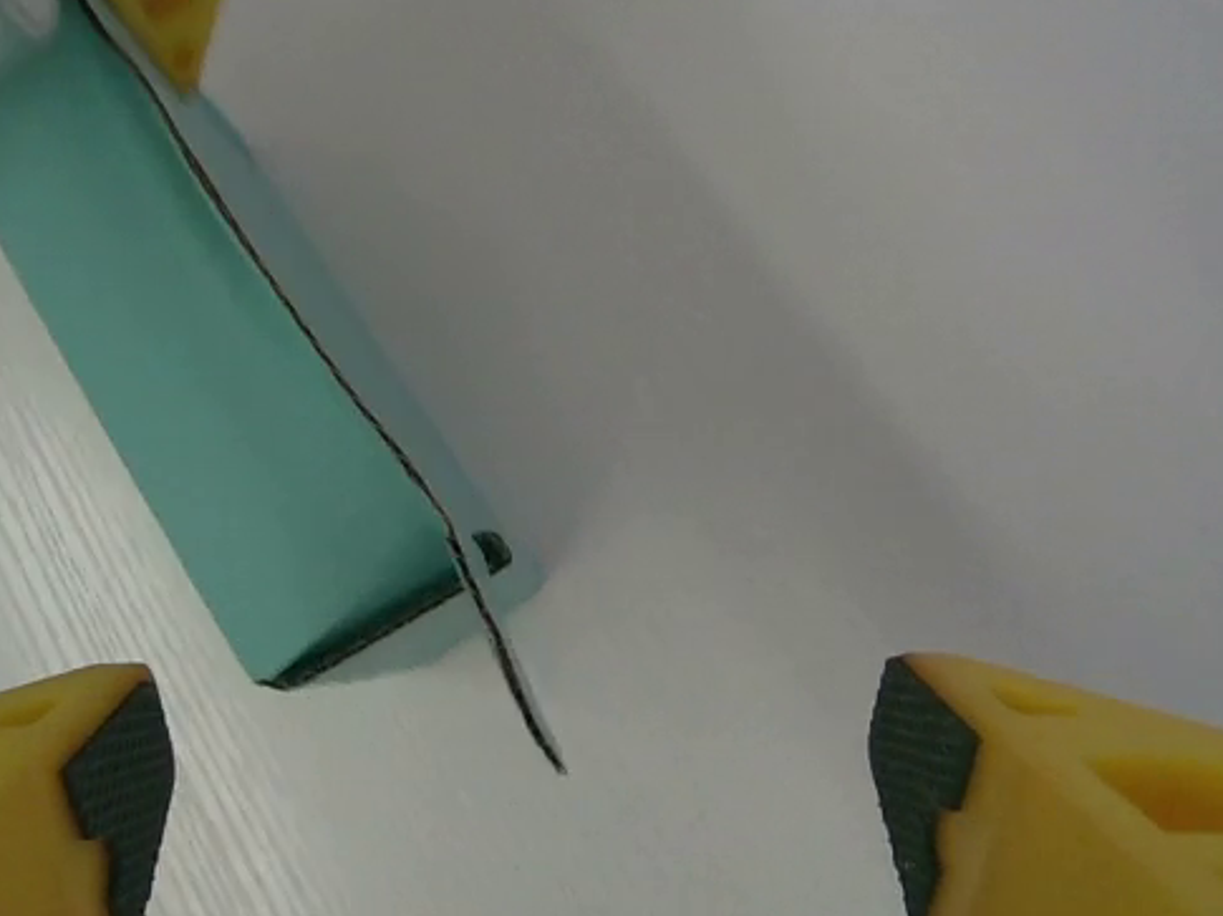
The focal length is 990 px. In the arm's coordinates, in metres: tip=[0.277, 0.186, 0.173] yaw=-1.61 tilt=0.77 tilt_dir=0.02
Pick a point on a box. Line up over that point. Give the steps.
Box: pixel (213, 387)
Going straight down, the gripper lands at: (564, 671)
Gap right in the picture ≈ -0.053 m
Gap up in the picture ≈ 0.046 m
Picture right, in the arm's axes = (cos(yaw), sin(yaw)) = (cos(-1.61), sin(-1.61)) = (-0.039, -0.999)
Picture up, in the arm's axes = (-sin(yaw), cos(yaw)) = (0.999, -0.039)
Move = gap right × picture right + gap up × picture up = -0.053 × (-0.039, -0.999) + 0.046 × (0.999, -0.039) = (0.048, 0.051) m
Goal = tip + move = (0.277, 0.186) + (0.048, 0.051) = (0.325, 0.237) m
Length of the move = √(0.048² + 0.051²) = 0.070 m
Lined up to begin with (within 0.02 m)? 0.070 ≥ 0.02, so no
